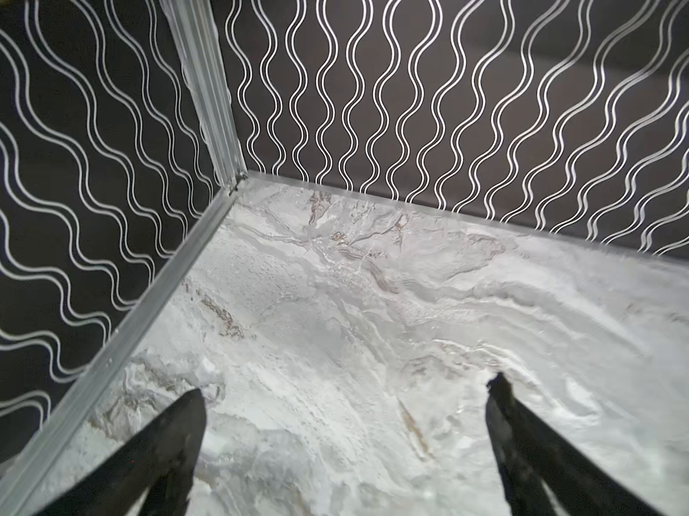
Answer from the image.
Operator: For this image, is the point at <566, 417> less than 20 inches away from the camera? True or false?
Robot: True
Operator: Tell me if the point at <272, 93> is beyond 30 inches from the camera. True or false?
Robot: False
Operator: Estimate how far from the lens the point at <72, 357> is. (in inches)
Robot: 12.3 inches
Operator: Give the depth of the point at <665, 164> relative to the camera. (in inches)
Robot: 14.6 inches
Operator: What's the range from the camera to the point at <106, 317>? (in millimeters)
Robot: 342 millimeters
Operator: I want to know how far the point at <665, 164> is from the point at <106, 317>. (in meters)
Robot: 0.727 meters
